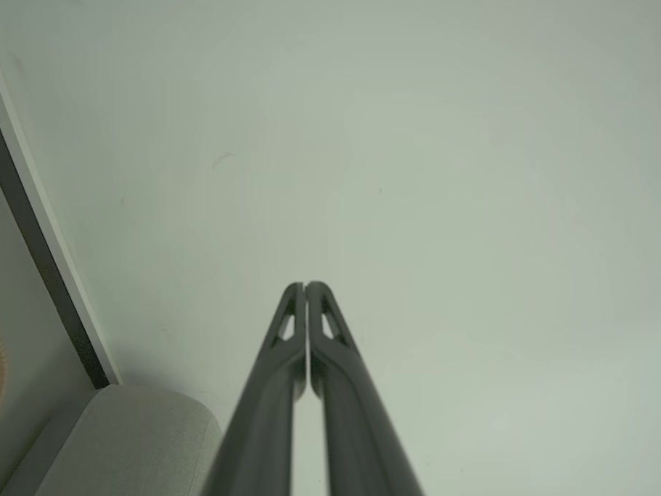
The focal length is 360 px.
Question: Depth-wise, which is further back, pixel (533,266) or pixel (415,71)?
Answer: pixel (533,266)

Question: Checking: how far is pixel (147,175) from my camera right now, in inches? Round it. Number only.
Answer: 21

Question: Going by depth from the camera, is pixel (508,192) the nearer one relative to pixel (137,111)? Return a boolean.
Answer: false

Question: Judging from the image, how far is pixel (303,66) from pixel (533,266), in inches? Round it. Number only.
Answer: 20

Question: What is the true 3D distance from pixel (508,192) to pixel (512,61), in inches? Round it. Number only.
Answer: 7

Question: Pixel (303,66) is how far from the camera, in inches? Round it. Number only.
Answer: 19

Question: How far apart are pixel (147,175) and pixel (415,71) in real space, point to point, in inches? Round it. Number only.
Answer: 17

